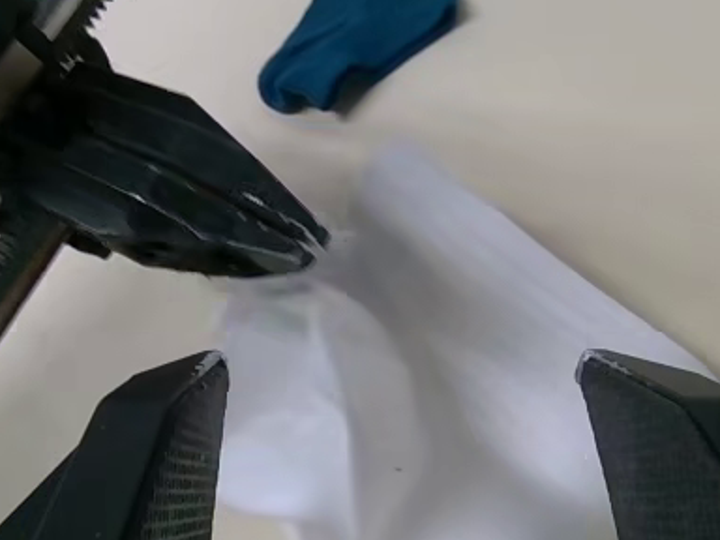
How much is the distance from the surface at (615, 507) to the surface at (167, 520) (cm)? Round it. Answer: ~6 centimeters
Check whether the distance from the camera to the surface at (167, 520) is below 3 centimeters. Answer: no
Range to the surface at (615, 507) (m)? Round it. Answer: ~0.09 meters
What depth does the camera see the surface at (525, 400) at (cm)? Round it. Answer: ~16 centimeters
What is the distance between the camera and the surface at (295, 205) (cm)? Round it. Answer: ~13 centimeters
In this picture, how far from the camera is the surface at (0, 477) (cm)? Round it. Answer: ~29 centimeters
